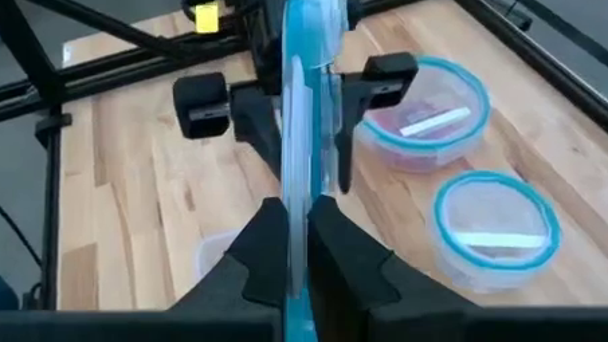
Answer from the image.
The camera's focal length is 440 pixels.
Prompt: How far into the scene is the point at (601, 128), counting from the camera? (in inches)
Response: 24.4 inches, roughly.

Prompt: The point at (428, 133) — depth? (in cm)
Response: Close to 53.9 centimetres.

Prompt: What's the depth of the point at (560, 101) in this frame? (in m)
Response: 0.652 metres.

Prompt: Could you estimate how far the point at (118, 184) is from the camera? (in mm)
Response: It's 601 millimetres away.

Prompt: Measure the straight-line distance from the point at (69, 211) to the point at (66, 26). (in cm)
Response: Around 206.9 centimetres, point to point.

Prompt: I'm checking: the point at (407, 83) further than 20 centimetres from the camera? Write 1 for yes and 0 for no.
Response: 1

